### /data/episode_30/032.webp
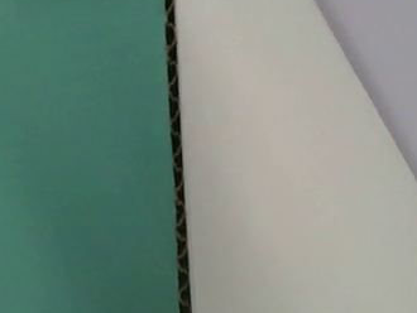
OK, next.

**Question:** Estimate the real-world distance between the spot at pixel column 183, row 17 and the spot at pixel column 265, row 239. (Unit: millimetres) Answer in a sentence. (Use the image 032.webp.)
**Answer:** The spot at pixel column 265, row 239 lies at a distance from the spot at pixel column 183, row 17 of about 177 mm.

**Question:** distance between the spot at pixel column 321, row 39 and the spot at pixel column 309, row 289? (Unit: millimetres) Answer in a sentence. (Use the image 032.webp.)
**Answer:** The straight-line distance between the spot at pixel column 321, row 39 and the spot at pixel column 309, row 289 is 261 mm.

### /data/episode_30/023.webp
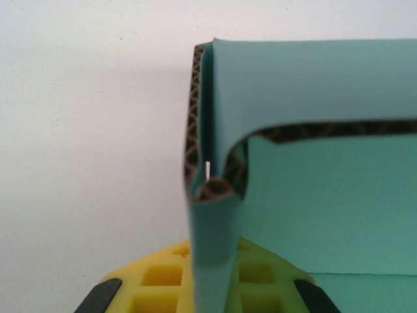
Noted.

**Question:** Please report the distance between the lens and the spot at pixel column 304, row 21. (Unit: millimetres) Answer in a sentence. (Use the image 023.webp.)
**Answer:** The z-distance from the camera to the spot at pixel column 304, row 21 is 293 mm.

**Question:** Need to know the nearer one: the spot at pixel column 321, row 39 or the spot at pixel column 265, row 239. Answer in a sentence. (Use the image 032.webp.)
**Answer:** In the depth comparison of the spot at pixel column 321, row 39 and the spot at pixel column 265, row 239, the closer one is the spot at pixel column 265, row 239.

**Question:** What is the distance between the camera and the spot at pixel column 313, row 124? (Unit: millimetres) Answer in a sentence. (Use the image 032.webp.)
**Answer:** The distance from the camera to the spot at pixel column 313, row 124 comes out to 432 mm.

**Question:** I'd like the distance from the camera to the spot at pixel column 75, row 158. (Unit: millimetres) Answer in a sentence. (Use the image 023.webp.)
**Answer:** The spot at pixel column 75, row 158 has a depth from the camera of 186 mm.

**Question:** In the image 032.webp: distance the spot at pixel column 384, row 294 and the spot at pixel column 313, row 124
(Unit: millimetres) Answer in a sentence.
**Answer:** A string stretched from the spot at pixel column 384, row 294 to the spot at pixel column 313, row 124 would measure 154 mm.

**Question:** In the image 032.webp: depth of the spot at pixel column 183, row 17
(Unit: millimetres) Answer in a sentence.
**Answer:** The distance between the lens and the spot at pixel column 183, row 17 is 379 mm.

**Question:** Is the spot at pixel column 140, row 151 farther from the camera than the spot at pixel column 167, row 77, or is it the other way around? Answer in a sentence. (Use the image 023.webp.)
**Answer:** Ranking the spot at pixel column 140, row 151 and the spot at pixel column 167, row 77 by depth, the farther comes out as the spot at pixel column 167, row 77.

